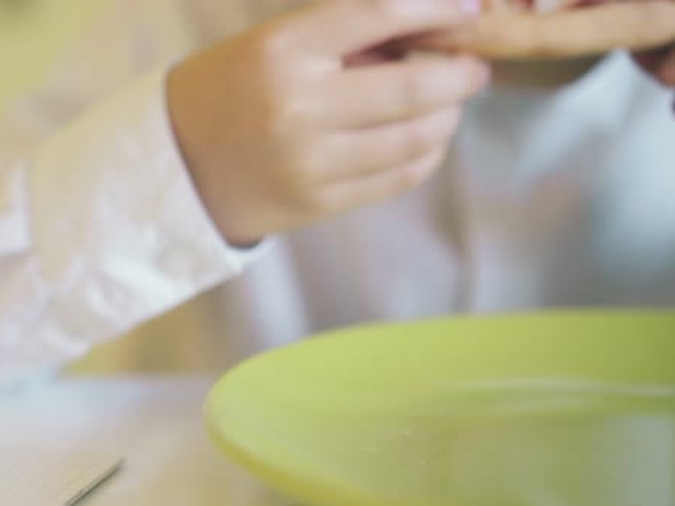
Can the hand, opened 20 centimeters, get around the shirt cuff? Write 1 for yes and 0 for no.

1

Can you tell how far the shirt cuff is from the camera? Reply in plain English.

In this image, the depth of the shirt cuff is roughly 44.8 centimeters.

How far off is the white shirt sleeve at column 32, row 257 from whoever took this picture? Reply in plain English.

The camera is separated from the white shirt sleeve at column 32, row 257 by 46.2 centimeters.

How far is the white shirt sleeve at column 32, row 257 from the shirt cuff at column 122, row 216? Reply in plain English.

A straight line from the white shirt sleeve at column 32, row 257 to the shirt cuff at column 122, row 216 would be 4.1 centimeters long.

